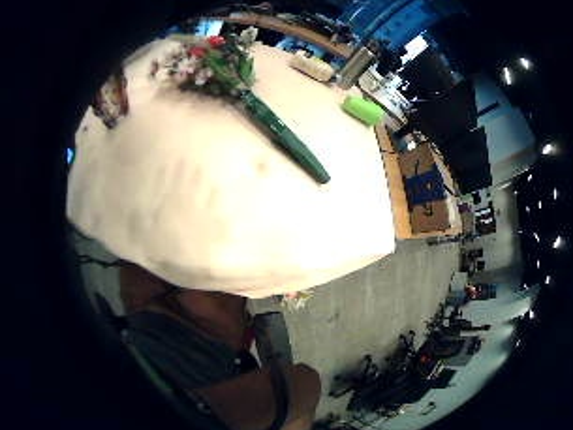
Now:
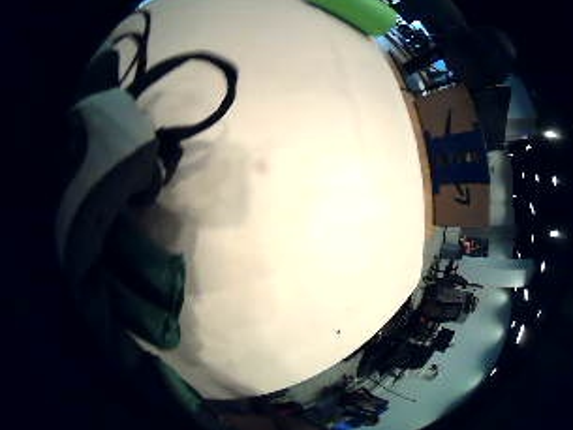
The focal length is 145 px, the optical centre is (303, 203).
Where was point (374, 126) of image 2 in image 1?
[359, 166]
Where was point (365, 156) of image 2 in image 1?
[355, 172]
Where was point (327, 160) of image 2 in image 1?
[346, 170]
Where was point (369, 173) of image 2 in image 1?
[356, 176]
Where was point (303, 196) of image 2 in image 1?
[342, 175]
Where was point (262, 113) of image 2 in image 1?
[336, 160]
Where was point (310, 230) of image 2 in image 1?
[343, 181]
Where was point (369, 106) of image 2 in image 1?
[358, 160]
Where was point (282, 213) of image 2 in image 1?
[339, 176]
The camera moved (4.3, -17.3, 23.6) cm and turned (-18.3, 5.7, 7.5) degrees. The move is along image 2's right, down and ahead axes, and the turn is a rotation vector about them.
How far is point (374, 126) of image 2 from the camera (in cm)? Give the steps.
Match in image 1: (359, 166)
Lens distortion: too large to triangulate
Depth ≈ 9.0 cm
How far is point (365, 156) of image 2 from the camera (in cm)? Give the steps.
Match in image 1: (355, 172)
Lens distortion: small
Corrected for the turn = (355, 172) rotated by (18.3, -5.7, -7.5) degrees = (337, 113)
Parallax in y = 113 − 156 = -43 px
Pixels from centre = 113 − 203 = -90 px
Depth = (focal length × move down − pixels from centre × move ahead) / parallax = (145 × (-17.3) − (-90) × 23.6) / (-43) = (-2508.5 − (-2124)) / (-43) = -384.5 / (-43) = 8.9 cm
